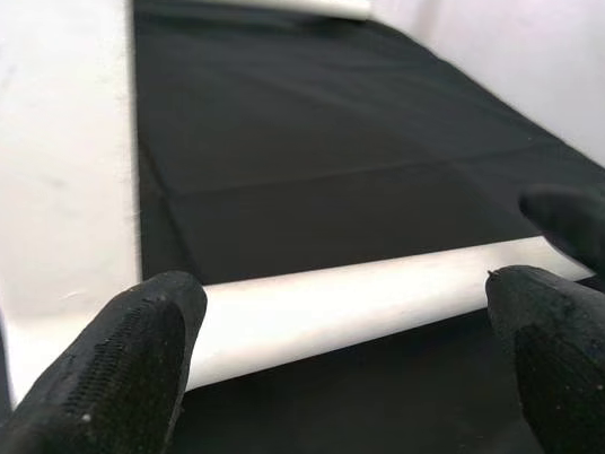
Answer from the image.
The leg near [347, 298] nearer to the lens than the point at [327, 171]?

Yep

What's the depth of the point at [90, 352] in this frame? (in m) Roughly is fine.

Estimated at 0.07 m.

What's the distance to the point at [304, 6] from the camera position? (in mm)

I'd estimate 793 mm.

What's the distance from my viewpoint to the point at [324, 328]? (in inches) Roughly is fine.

Somewhere near 9 in.

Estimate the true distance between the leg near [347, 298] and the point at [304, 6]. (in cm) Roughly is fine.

Close to 70 cm.

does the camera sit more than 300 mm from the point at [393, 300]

Nope

